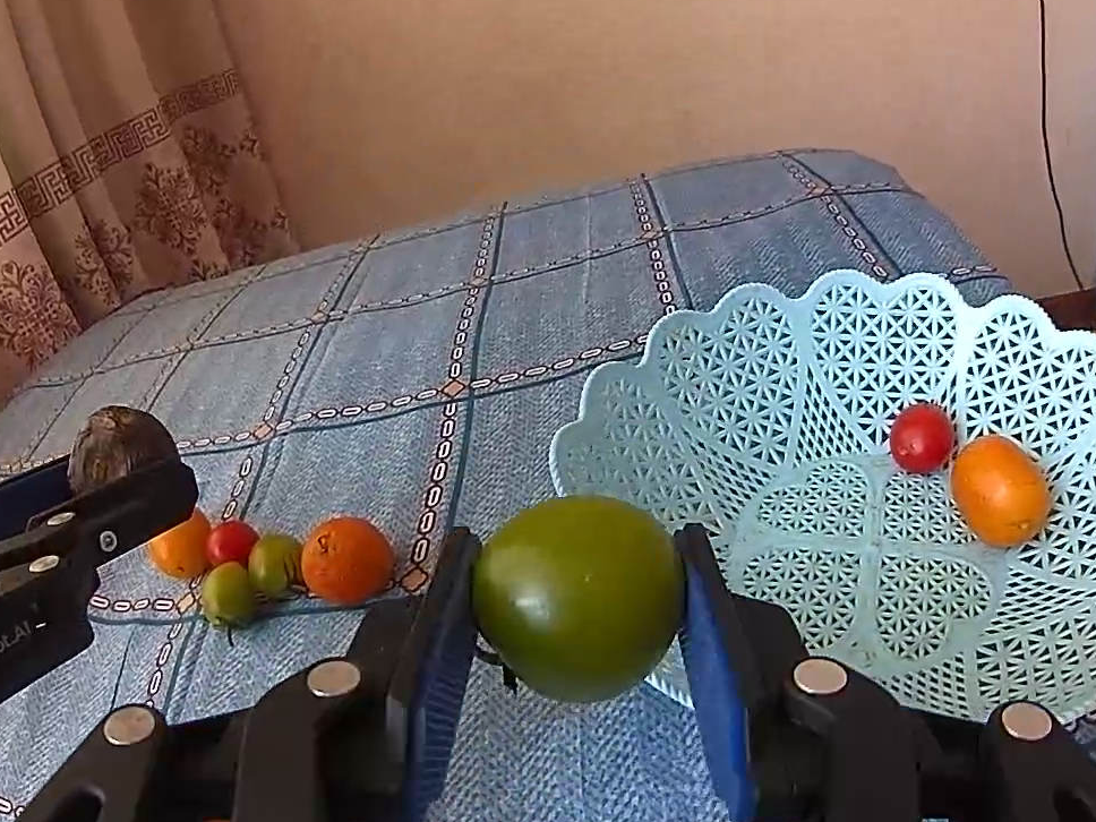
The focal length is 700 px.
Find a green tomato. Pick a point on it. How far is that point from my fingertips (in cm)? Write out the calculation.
Where the fingertips would meet: pixel (581, 560), depth ≈ 12.9 cm
Green tomato: pixel (580, 583), depth ≈ 10.0 cm
Ahead = object depth − fingertip depth = 10.0 − 12.9 = -2.9 cm
Right of the fingertips ≈ 0.0 cm
Down from the fingertips ≈ -0.5 cm
Straight-line distance = √(ahead² + right² + down²) = √((-2.9)² + 0.0² + (-0.5)²) = 2.9 cm
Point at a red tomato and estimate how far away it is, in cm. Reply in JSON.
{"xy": [919, 435], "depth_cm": 24.7}
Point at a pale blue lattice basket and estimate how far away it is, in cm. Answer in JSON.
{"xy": [755, 410], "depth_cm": 28.8}
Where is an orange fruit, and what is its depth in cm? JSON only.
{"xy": [1001, 491], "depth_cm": 20.1}
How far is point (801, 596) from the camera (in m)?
0.223
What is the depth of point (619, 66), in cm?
112.8
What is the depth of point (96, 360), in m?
0.543
